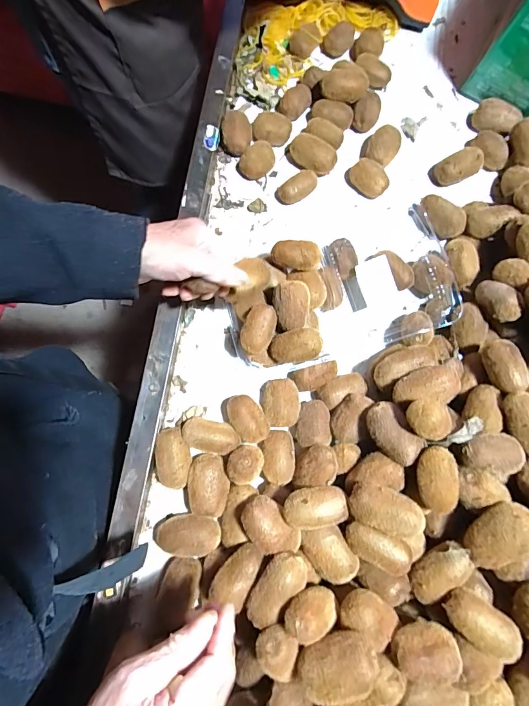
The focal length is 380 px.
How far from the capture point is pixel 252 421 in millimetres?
439

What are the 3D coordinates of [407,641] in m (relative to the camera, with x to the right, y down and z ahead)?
(0.127, 0.256, 0.338)

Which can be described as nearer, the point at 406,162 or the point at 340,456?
the point at 340,456

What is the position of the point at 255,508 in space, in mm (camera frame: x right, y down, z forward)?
(-10, 160, 394)

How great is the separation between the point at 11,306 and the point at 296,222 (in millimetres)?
1077

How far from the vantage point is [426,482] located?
0.377 metres

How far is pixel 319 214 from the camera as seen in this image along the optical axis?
0.568 metres

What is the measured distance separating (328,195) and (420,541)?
18.67 inches

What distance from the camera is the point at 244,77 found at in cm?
62.3

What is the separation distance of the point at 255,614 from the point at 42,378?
1.164ft

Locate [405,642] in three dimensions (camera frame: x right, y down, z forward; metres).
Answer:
(0.125, 0.257, 0.338)

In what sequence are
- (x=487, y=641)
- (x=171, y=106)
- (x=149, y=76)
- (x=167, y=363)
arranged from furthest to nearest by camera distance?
(x=171, y=106)
(x=149, y=76)
(x=167, y=363)
(x=487, y=641)

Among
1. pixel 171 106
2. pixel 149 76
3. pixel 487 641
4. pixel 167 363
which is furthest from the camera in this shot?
pixel 171 106

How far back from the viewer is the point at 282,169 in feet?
1.920

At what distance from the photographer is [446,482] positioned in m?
0.370

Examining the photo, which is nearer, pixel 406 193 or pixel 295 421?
pixel 295 421

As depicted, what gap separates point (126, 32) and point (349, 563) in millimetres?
702

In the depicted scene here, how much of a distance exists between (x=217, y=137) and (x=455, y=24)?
55.2cm

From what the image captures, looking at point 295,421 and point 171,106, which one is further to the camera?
point 171,106

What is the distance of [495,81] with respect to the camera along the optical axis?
0.617m

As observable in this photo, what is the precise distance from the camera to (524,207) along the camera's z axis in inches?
19.89

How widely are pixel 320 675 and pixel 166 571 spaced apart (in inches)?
7.48

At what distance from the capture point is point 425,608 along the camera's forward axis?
0.384 metres
